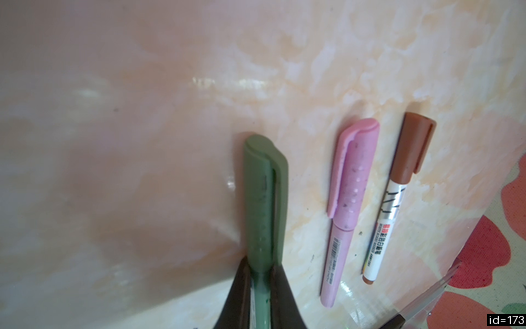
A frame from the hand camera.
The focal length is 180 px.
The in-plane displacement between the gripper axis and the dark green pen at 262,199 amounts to two millimetres to the right and forty-three millimetres up.
